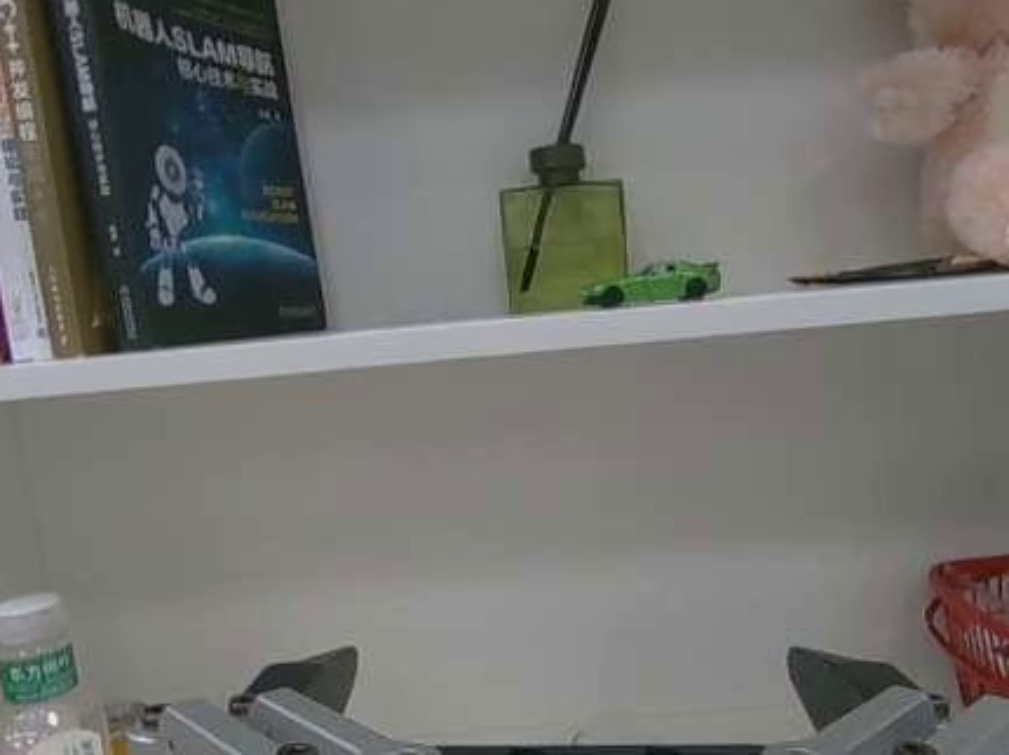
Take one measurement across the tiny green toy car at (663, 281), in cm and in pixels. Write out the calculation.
Real span ≈ 7.9 cm
Edge pixels: (584, 290), (719, 276)
Apparent span = √((719 - 584)² + (290 - 276)²) = 136 px
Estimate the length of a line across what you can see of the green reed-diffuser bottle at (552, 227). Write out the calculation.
Real span ≈ 8.7 cm
Edge pixels: (503, 231), (624, 223)
Apparent span = √((624 - 503)² + (231 - 223)²) = 121 px
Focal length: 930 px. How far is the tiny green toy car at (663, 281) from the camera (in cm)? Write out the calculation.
Distance = focal length · real span / apparent span = 930 · 7.9 / 136 = 54.0 cm
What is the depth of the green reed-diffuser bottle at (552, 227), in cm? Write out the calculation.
Distance = focal length · real span / apparent span = 930 · 8.7 / 121 = 66.9 cm
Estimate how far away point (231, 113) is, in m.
0.61
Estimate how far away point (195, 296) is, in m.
0.57
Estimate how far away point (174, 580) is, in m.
0.75
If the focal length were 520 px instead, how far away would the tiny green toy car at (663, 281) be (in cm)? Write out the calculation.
Distance = focal length · real span / apparent span = 520 · 7.9 / 136 = 30.2 cm
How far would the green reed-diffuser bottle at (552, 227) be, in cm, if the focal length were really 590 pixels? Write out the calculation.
Distance = focal length · real span / apparent span = 590 · 8.7 / 121 = 42.4 cm
